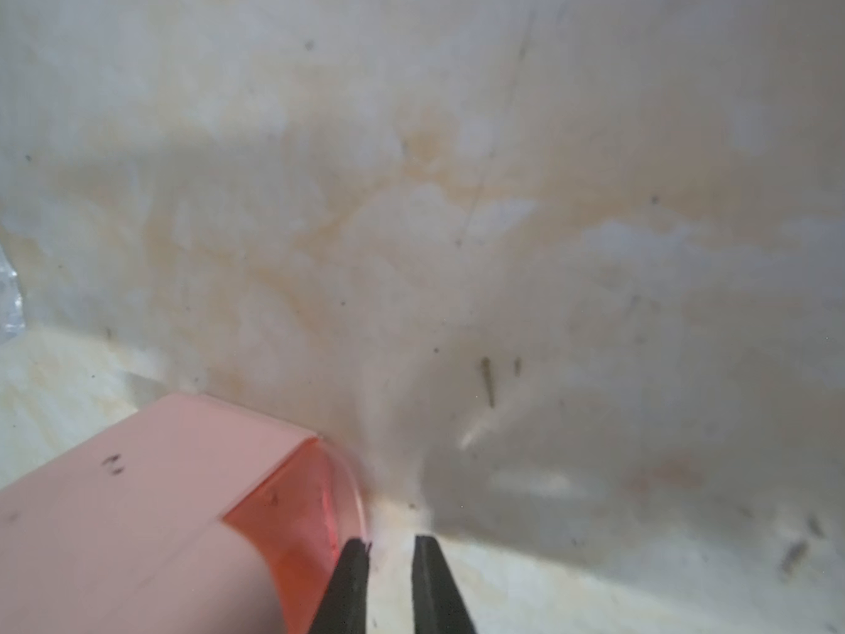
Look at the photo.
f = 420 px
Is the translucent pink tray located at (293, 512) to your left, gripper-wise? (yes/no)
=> Yes.
